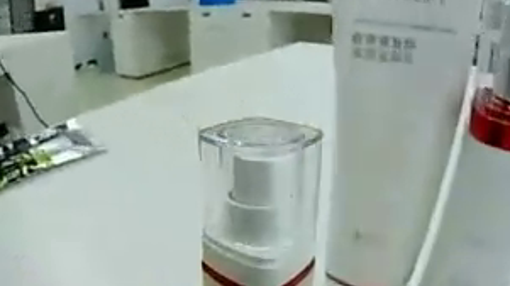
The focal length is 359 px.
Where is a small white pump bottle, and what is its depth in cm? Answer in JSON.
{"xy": [256, 266], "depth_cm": 8.8}
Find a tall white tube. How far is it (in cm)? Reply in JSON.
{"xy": [397, 105], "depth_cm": 11.5}
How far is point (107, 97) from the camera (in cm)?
302.2
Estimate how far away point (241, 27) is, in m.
2.61
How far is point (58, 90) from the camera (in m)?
1.76
